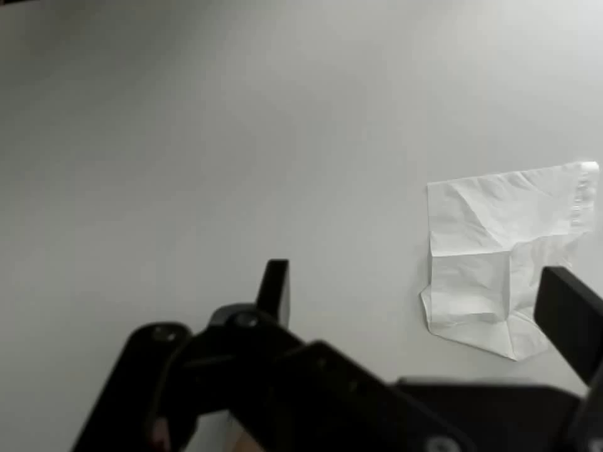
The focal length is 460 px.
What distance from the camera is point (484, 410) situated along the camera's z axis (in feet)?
0.284

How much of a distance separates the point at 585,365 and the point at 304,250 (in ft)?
1.534

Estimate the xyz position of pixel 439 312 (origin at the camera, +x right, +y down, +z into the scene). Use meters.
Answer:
(0.187, 0.117, 0.614)

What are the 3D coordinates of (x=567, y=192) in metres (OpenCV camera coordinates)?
(0.337, -0.043, 0.564)

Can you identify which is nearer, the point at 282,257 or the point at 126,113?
the point at 126,113

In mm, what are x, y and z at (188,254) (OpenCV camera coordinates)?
(-141, 36, 588)

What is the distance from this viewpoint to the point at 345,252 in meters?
0.590

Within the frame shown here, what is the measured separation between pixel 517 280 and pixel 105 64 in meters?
0.563

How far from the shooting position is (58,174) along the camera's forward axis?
55.4cm

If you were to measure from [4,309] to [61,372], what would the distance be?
11.1 centimetres

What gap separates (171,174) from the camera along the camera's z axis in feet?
1.821

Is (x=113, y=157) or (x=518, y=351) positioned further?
(x=518, y=351)

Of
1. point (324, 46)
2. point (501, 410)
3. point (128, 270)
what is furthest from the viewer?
point (128, 270)

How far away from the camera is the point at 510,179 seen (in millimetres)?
560

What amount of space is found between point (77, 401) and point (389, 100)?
0.581 meters

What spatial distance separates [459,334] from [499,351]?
0.067m

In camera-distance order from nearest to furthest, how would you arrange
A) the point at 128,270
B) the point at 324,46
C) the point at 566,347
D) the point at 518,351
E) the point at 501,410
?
the point at 501,410 < the point at 566,347 < the point at 324,46 < the point at 128,270 < the point at 518,351

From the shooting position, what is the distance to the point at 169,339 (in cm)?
10.7

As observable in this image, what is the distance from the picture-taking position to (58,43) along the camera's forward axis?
0.509 m

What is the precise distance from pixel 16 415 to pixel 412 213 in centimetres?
60.9

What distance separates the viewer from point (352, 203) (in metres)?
0.569

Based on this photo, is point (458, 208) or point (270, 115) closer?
point (270, 115)

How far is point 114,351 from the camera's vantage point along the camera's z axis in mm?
632
